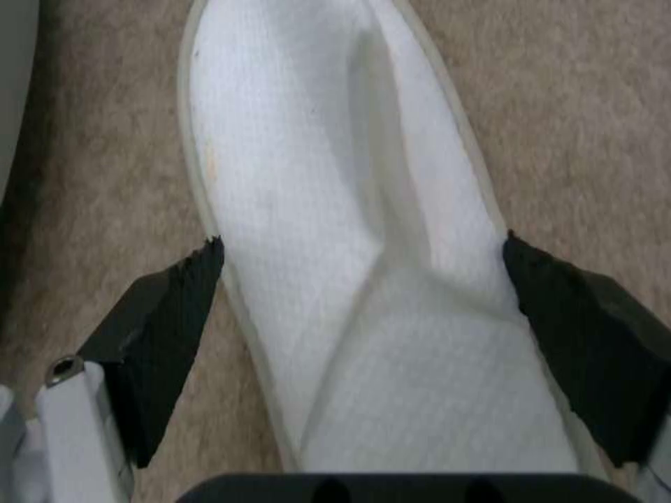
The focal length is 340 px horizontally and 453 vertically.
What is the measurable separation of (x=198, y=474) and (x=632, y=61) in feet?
0.68

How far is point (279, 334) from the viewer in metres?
0.12

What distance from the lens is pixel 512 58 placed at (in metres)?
0.15

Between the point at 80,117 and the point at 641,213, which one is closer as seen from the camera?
the point at 641,213

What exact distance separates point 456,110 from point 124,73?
0.20 metres

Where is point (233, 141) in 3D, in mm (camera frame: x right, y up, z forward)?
(-41, 34, 135)

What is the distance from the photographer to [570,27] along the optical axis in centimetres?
14.5

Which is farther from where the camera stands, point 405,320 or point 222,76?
point 222,76

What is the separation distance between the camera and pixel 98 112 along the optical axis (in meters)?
0.20

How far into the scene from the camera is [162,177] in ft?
0.57

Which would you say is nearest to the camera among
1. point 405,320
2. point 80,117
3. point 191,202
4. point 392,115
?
point 405,320

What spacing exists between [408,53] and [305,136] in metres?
0.05

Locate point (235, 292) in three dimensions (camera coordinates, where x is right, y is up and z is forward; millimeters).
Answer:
(-42, -12, 138)

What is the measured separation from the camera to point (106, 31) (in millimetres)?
221

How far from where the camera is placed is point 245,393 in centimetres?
13.2

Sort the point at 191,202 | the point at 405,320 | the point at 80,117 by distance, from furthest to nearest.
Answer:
the point at 80,117
the point at 191,202
the point at 405,320

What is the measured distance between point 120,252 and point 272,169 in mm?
97

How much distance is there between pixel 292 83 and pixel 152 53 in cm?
12.8

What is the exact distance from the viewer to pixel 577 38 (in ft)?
0.47

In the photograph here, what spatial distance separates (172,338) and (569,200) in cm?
13.8

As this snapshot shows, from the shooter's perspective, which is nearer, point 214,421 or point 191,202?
point 214,421

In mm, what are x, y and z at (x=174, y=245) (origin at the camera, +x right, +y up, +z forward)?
(-78, 3, 161)

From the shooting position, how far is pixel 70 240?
178 mm
